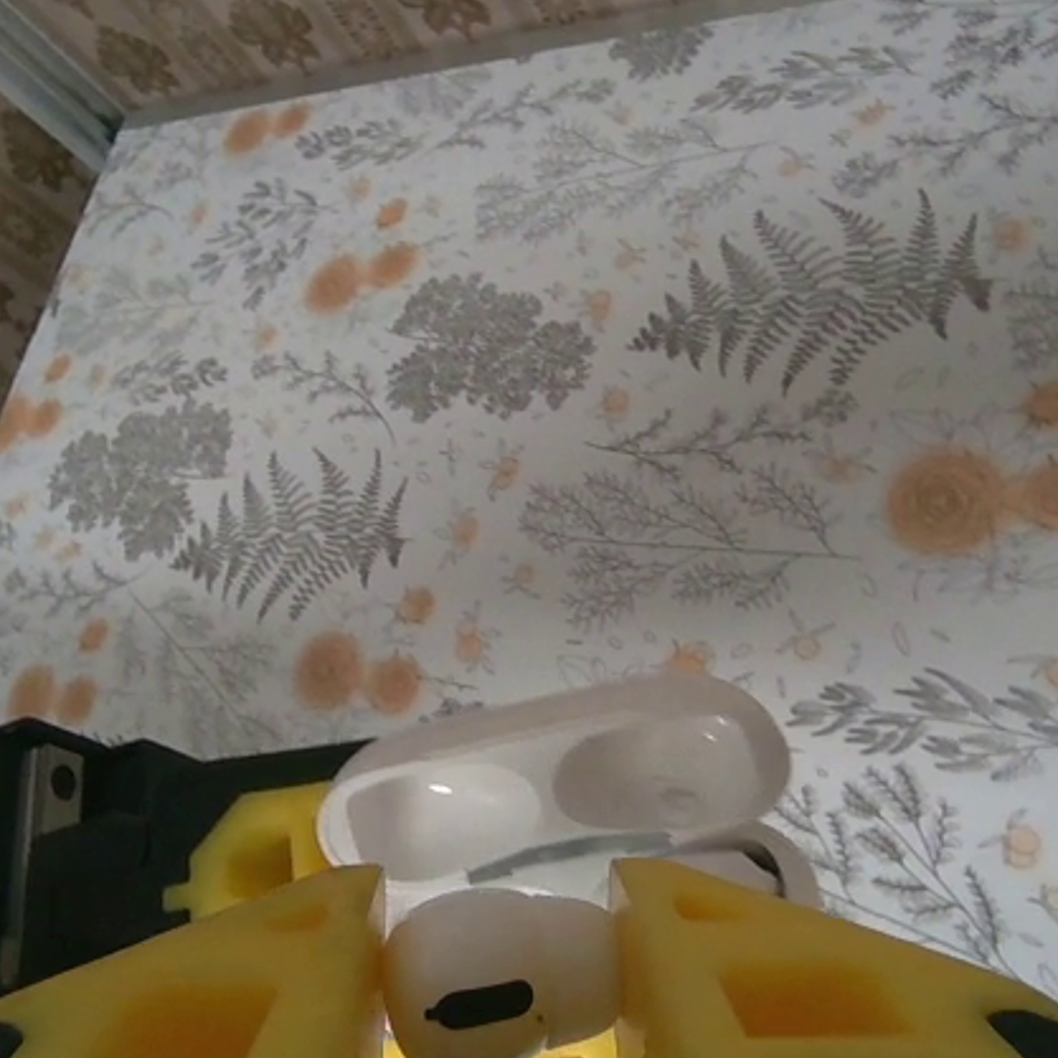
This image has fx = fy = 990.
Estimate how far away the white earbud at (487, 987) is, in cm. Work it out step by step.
True span ≈ 2.0 cm
Edges: (406, 1057), (585, 904)
Span in pixels = √((585 − 406)² + (1057 − 904)²) = 235 px
Distance from the camera = focal length × true span ÷ span in pixels = 990 × 2.0 ÷ 235 = 8.4 cm
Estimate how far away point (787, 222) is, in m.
0.46
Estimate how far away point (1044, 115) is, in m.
0.42
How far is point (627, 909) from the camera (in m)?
0.08
